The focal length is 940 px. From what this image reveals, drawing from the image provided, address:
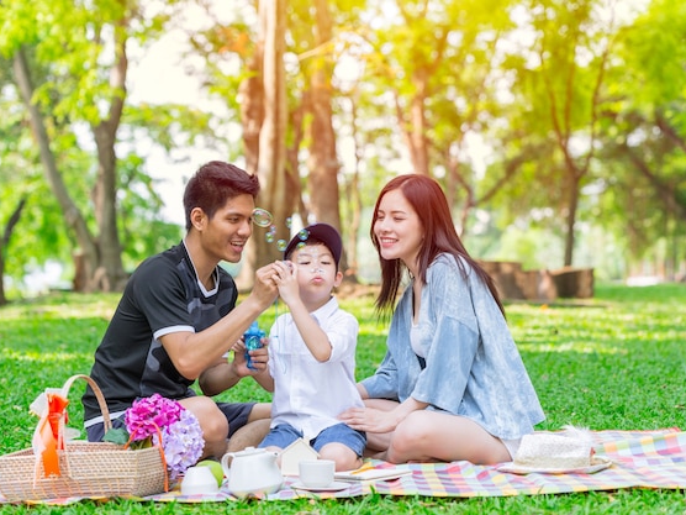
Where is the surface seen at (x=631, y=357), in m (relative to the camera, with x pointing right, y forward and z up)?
(2.55, 8.30, -0.88)

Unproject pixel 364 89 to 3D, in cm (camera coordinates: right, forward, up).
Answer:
(57, 2495, 446)

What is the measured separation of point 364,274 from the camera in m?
70.4

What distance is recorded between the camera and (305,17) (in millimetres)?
19067

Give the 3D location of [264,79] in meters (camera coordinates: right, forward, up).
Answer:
(-1.14, 13.62, 2.57)

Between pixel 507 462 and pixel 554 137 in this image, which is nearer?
pixel 507 462

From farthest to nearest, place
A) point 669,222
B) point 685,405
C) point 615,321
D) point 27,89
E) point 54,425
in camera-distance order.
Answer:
point 669,222
point 27,89
point 615,321
point 685,405
point 54,425

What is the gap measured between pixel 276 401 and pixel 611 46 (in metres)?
18.7

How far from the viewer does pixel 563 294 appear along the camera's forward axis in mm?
17151

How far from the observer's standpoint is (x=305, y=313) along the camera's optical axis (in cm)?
394

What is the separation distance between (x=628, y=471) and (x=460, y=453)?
72 cm

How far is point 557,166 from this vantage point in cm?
3195

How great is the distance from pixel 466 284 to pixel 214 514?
1498mm

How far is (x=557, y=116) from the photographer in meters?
21.7

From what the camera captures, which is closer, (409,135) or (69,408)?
(69,408)

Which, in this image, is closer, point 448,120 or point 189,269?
point 189,269

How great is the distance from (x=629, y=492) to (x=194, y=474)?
172cm

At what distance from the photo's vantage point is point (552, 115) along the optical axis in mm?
21834

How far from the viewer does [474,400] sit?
13.8 ft

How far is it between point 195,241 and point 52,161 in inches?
618

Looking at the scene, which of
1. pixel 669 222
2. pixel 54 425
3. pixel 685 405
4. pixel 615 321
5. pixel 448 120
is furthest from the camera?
pixel 669 222

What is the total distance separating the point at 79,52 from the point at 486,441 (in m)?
13.3

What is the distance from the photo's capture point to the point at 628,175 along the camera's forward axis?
111 ft
